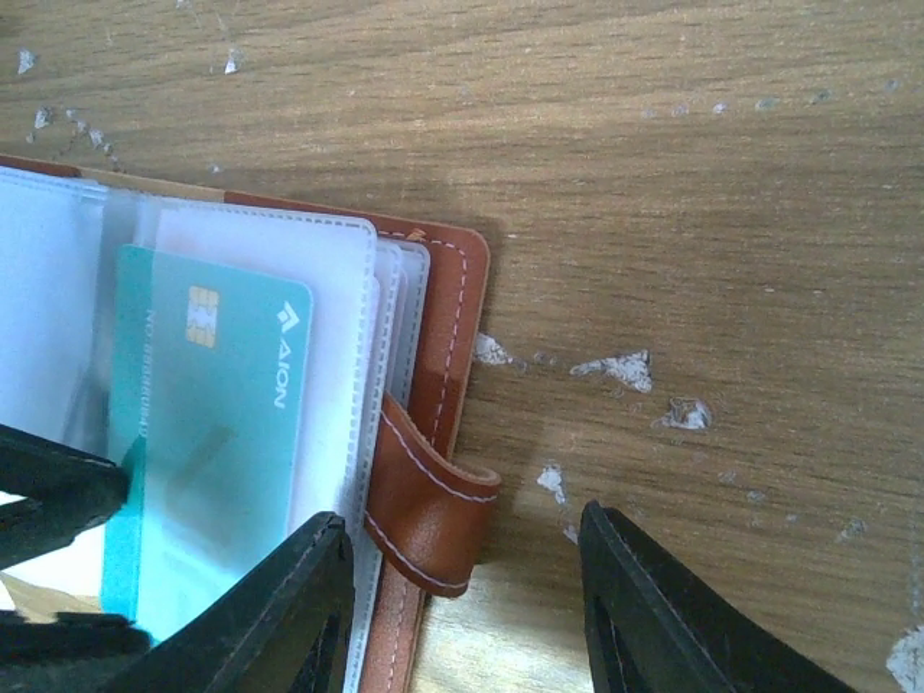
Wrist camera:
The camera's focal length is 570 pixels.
Q1. Would moving the gripper right in the camera's view bring it closer to the teal credit card at x=210, y=338?
1) no 2) yes
A1. 1

Q2. If one arm comes in from the left edge of the photo and another from the right, which arm is nearer to the teal credit card at x=210, y=338, right or left?
1) right 2) left
A2. 2

